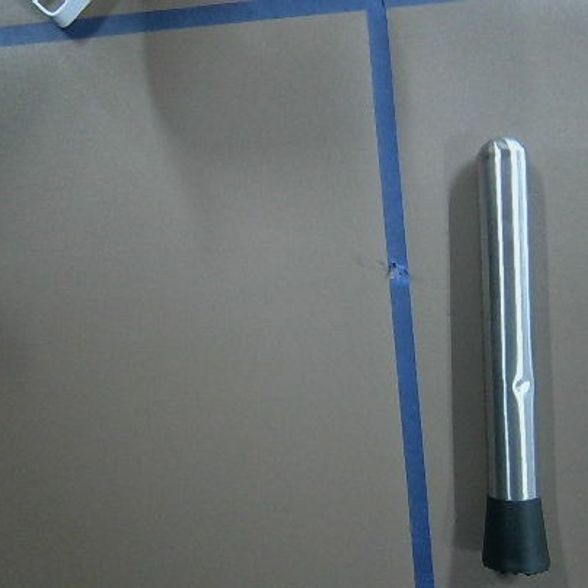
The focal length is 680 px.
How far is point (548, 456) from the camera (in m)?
0.343
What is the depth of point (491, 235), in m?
0.325
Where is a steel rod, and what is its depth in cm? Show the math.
Position in the image: (508, 349)
Opposite edges: (512, 139), (516, 574)
Size in the image = √((516 - 512)² + (574 - 139)²) = 435 px
Physical size ≈ 20.6 cm
Distance = focal length · physical size / size in the image = 680 · 20.6 / 435 = 32.2 cm
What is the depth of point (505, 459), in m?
0.324
